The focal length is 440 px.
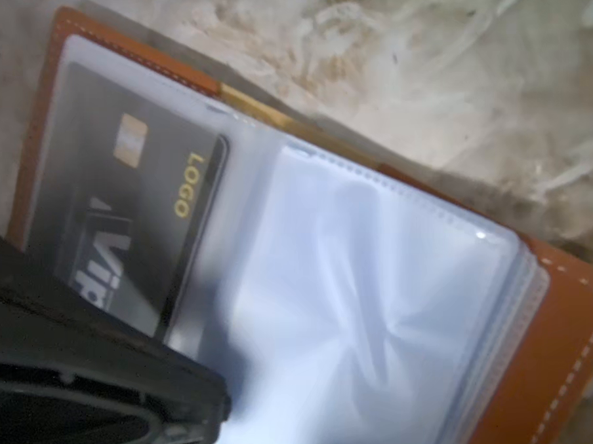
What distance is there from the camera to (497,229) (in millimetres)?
85

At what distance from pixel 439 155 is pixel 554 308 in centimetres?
3.9

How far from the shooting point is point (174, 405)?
9.9 cm

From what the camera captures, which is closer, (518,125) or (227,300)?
(518,125)

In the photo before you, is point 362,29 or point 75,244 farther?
point 75,244

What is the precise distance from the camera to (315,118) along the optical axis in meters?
0.111

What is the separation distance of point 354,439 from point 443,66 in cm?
8.1

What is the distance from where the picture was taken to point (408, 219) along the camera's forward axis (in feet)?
0.303

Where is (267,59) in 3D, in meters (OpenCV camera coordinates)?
(-0.006, -0.037, 0.117)

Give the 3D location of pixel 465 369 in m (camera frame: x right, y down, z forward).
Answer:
(0.035, 0.029, 0.086)

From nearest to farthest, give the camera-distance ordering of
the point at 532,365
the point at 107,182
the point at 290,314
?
the point at 532,365
the point at 290,314
the point at 107,182

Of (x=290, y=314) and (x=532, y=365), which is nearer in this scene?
(x=532, y=365)

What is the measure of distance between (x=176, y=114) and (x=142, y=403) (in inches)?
2.59

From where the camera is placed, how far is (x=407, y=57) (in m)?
0.102

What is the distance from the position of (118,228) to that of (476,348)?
0.097m

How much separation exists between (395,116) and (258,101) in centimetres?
3.6

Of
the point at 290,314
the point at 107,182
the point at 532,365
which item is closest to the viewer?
the point at 532,365

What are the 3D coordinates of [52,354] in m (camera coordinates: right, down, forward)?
(-0.045, 0.024, 0.088)

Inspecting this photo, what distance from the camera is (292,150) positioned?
0.106 metres

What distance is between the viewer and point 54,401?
0.107 metres

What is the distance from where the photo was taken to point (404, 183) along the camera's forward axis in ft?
0.330

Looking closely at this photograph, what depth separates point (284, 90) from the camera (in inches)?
4.51

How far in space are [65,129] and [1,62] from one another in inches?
1.62
